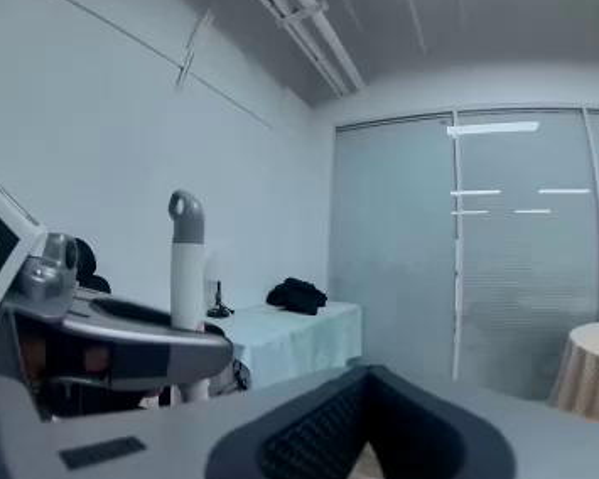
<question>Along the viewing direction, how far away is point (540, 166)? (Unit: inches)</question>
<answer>49.9 in.</answer>
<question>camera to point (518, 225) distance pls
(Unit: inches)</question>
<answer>53.3 in.</answer>
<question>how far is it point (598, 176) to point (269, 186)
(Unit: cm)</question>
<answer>252.1 cm.</answer>
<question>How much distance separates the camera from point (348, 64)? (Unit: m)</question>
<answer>1.863 m.</answer>
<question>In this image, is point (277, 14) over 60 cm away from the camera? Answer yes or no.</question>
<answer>Yes.</answer>
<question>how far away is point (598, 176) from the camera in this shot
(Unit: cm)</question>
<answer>99.1 cm.</answer>
